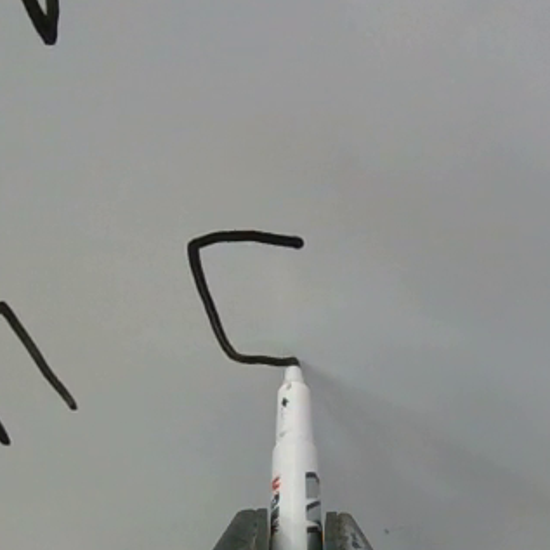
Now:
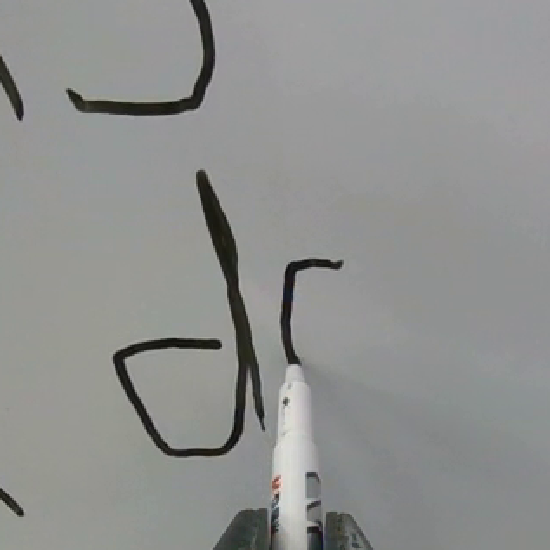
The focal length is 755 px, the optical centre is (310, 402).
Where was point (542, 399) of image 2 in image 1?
out of view
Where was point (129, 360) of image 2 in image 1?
[204, 250]
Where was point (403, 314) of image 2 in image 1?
[500, 228]
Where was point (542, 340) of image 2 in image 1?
out of view
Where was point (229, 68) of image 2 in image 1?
out of view
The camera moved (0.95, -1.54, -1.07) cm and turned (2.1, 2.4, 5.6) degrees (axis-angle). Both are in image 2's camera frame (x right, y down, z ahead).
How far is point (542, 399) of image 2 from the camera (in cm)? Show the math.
In image 1: out of view, so can't triangulate
Depth ~ 20.5 cm
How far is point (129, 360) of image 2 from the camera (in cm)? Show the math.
In image 1: (204, 250)
Lens distortion: small
Without the rotation = (204, 250) rotated by (-2.1, -2.4, -5.6) degrees = (159, 290)
Shift in y = 290 - 360 = -70 px
Pixels from centre = 290 - 402 = -112 px
Depth = (focal length * move down - pixels from centre * move ahead) / shift = (755 * (-1.54) - (-112) * (-1.07)) / (-70) = (-1162.7 - 119.84) / (-70) = -1282.54 / (-70) = 18.3 cm
